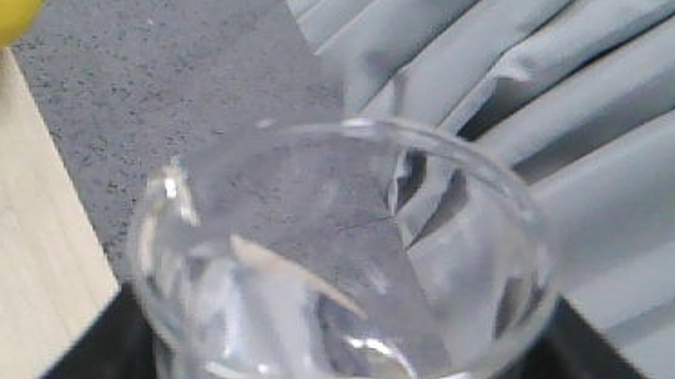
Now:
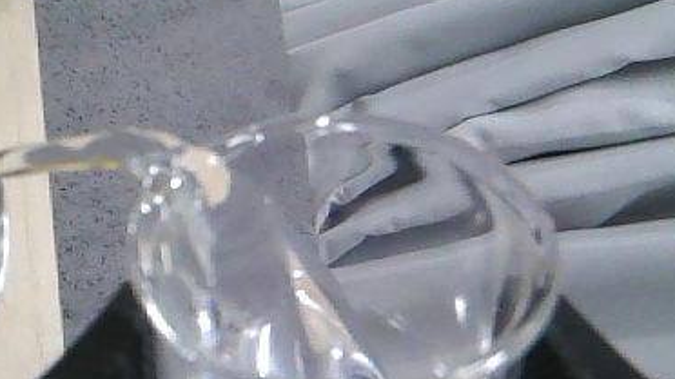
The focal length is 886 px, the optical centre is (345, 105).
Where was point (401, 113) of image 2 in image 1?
[440, 70]
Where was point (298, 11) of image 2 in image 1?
[311, 11]
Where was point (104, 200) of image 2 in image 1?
hidden
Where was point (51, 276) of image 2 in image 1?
hidden
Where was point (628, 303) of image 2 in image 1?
out of view
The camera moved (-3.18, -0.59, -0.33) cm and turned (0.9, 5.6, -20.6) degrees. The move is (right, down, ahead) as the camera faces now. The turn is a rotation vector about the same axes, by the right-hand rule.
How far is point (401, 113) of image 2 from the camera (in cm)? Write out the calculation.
Match in image 1: (440, 70)
Lens distortion: small
Corrected for the turn = (440, 70) rotated by (-0.9, -5.6, 20.6) degrees = (359, 104)
Shift in x = 359 - 401 = -42 px
Pixels from centre = 359 - 345 = 14 px
Depth = (focal length × move right - pixels from centre × move ahead) / shift = (886 × (-3.18) - 14 × (-0.33)) / (-42) = (-2817.48 - (-4.62)) / (-42) = -2812.86 / (-42) = 67.0 cm
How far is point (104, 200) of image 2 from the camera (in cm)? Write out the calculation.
Match in image 1: hidden, so can't triangulate
Depth ≈ 43.1 cm
